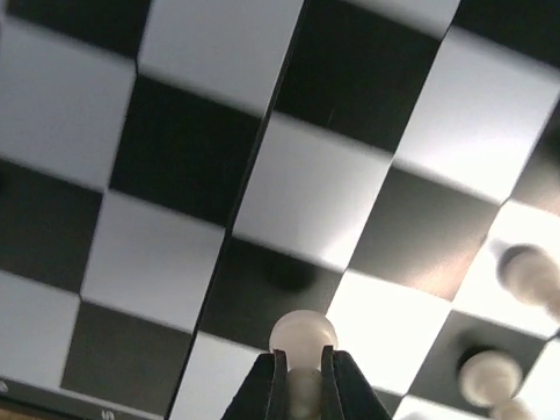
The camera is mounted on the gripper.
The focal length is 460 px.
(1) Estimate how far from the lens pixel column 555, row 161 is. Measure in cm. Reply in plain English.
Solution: Pixel column 555, row 161 is at a depth of 11cm.
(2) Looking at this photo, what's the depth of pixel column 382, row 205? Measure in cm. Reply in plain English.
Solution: Pixel column 382, row 205 is at a depth of 11cm.
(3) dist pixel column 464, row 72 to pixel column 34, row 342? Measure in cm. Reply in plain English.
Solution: Measured point to point, pixel column 464, row 72 and pixel column 34, row 342 are 13cm apart.
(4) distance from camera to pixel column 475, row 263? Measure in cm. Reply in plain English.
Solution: Relative to the camera, pixel column 475, row 263 sits at a depth of 12cm.
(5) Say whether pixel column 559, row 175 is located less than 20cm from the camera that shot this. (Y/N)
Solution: Y
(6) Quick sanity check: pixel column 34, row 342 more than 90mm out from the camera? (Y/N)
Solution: Y
